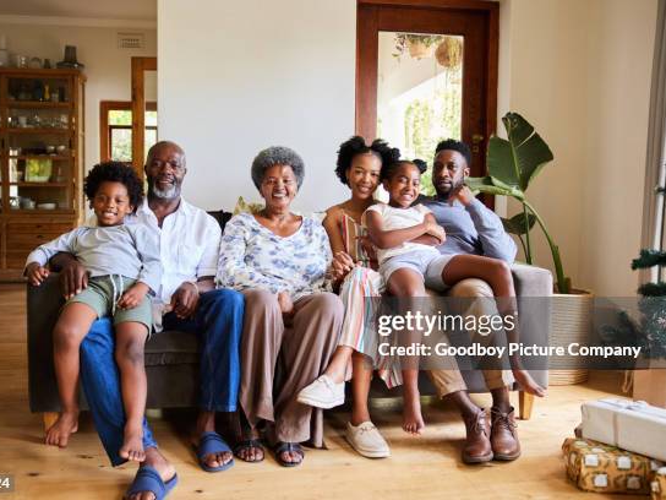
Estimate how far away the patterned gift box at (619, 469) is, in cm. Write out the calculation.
Opposite edges: (562, 454), (653, 479)
Physical span ~ 29.4 cm
Span in the image = sqrt((653 - 562)**2 + (479 - 454)**2) = 94 px
Focal length ~ 620 px
Depth = focal length * physical span / span in the image = 620 * 29.4 / 94 = 193.9 cm
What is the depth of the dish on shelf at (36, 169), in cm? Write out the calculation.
Opposite edges: (24, 169), (52, 169)
Physical span ~ 30.8 cm
Span in the image = 52 - 24 = 28 px
Depth = focal length * physical span / span in the image = 620 * 30.8 / 28 = 682.0 cm
